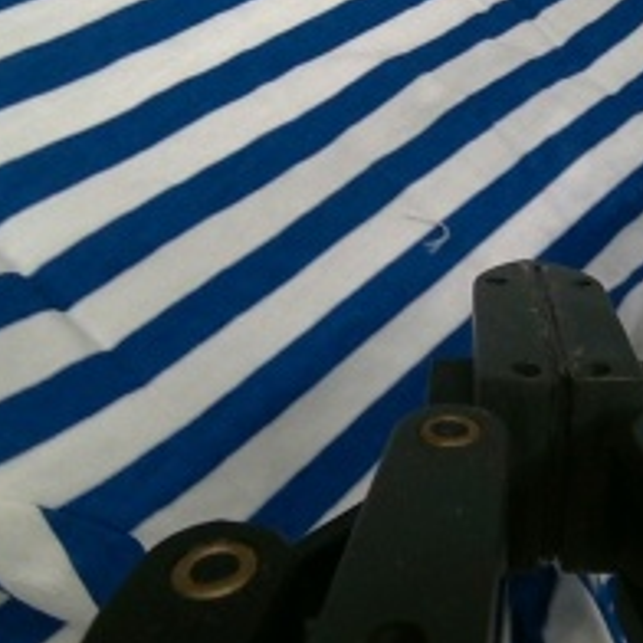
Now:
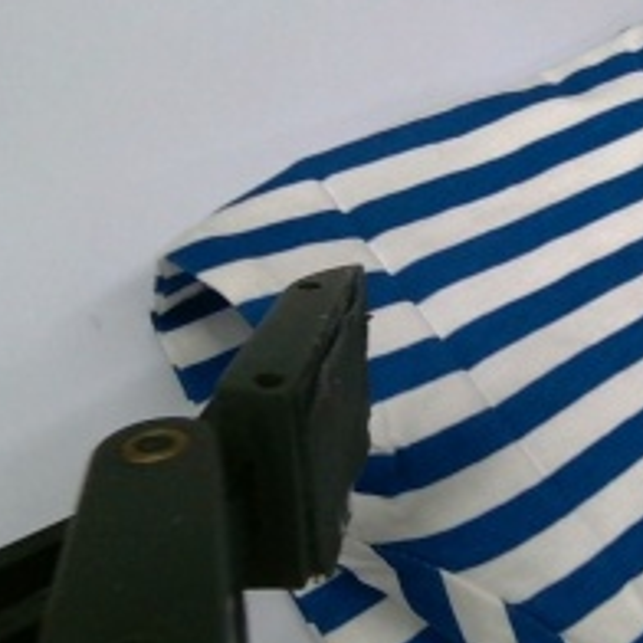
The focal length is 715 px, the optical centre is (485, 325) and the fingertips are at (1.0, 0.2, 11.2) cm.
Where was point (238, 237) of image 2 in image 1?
out of view
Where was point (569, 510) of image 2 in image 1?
[138, 383]
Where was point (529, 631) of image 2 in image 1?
[84, 536]
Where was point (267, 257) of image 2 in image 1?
out of view
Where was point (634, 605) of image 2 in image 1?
[238, 484]
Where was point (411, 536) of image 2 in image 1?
out of view
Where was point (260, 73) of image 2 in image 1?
out of view
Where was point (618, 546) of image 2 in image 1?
[208, 418]
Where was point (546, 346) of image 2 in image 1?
[109, 192]
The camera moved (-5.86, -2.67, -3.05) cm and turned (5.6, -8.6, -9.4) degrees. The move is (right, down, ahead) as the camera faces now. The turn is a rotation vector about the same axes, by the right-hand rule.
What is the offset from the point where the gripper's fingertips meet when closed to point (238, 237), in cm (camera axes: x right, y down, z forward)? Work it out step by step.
In image 1: out of view, so can't triangulate
Estimated depth ≈ 16.5 cm
Right of the camera = (x - centre x) × depth / focal length = (238 - 485) × 16.5 / 715 = -5.7 cm
Down from the camera = (y - centre y) × depth / focal length = (237 - 325) × 16.5 / 715 = -2.0 cm
From the fingertips = (right, down, depth) - fingertips = (-5.7, -2.0, 16.5) - (1.0, 0.2, 11.2) = (-6.7, -2.2, 5.3) cm
Between the fingers? no
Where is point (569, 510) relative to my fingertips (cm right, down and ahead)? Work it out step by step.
In image 1: (138, 383)
Lens distortion: small
Corrected for the turn = (138, 383) rotated by (-5.6, 8.6, 9.4) degrees = (250, 402)
Disparity in x = 250 - 569 = -319 px
Pixels from centre = 250 - 485 = -235 px
Depth = (focal length × move right - pixels from centre × move ahead) / disparity = (715 × (-5.86) - (-235) × (-3.05)) / (-319) = (-4189.9 - 716.75) / (-319) = -4906.65 / (-319) = 15.4 cm
Right of the camera = (x - centre x) × depth / focal length = (569 - 485) × 15.4 / 715 = 1.8 cm
Down from the camera = (y - centre y) × depth / focal length = (510 - 325) × 15.4 / 715 = 4.0 cm
From the fingertips = (right, down, depth) - fingertips = (1.8, 4.0, 15.4) - (1.0, 0.2, 11.2) = (0.8, 3.8, 4.2) cm
Between the fingers? no
